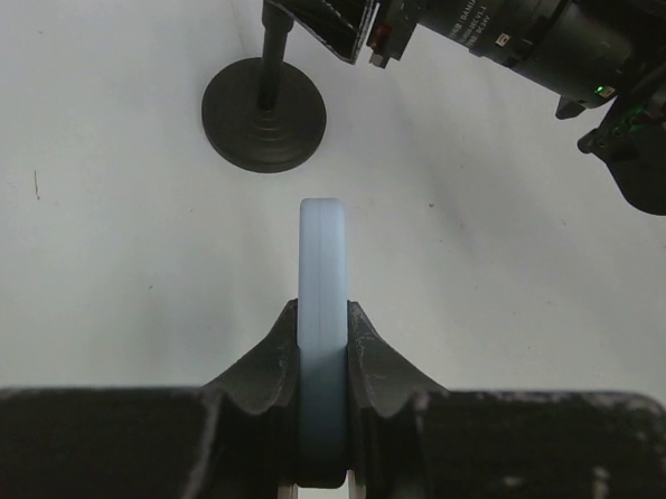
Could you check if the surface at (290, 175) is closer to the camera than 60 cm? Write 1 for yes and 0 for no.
1

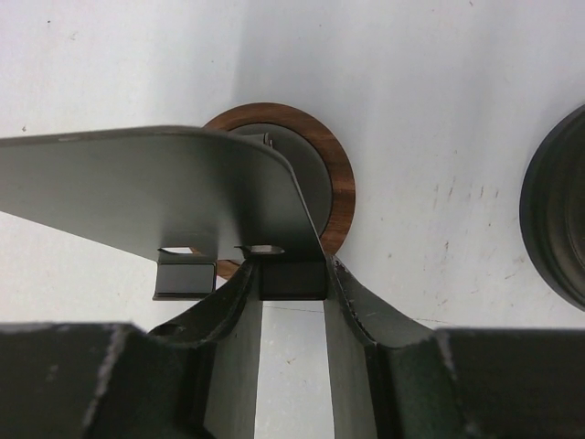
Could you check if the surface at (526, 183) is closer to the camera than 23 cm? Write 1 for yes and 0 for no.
1

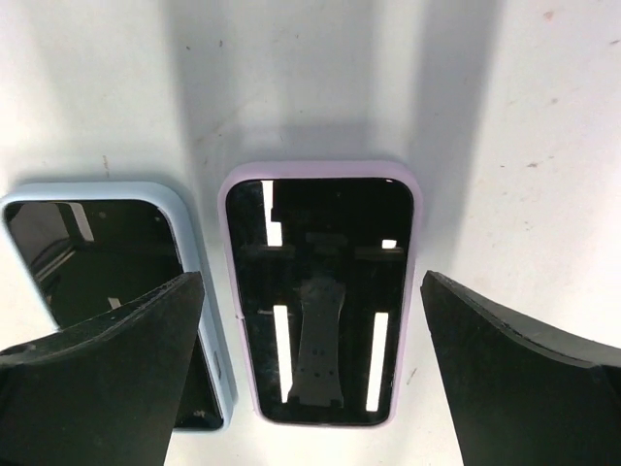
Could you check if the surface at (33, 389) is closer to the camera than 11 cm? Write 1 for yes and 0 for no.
1

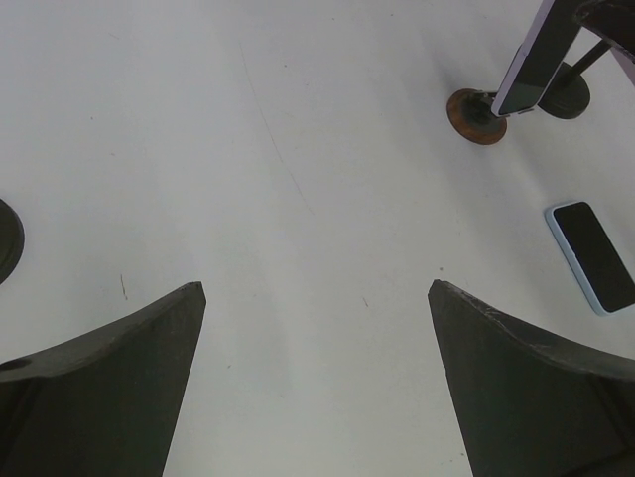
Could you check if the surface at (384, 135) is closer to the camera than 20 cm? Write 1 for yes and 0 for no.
0

